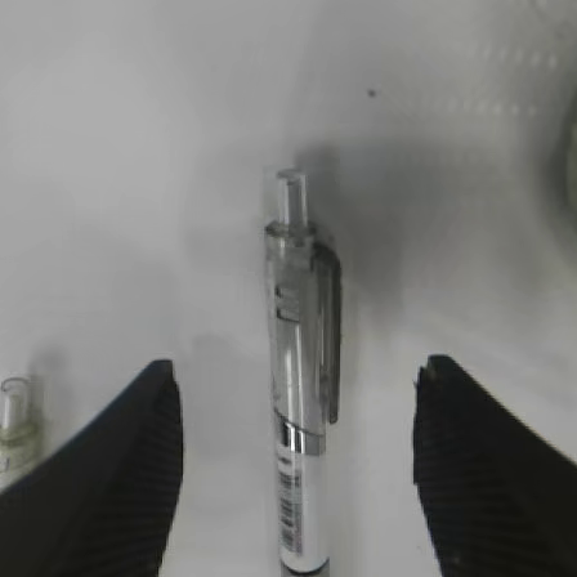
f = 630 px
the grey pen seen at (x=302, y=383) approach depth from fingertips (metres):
0.01
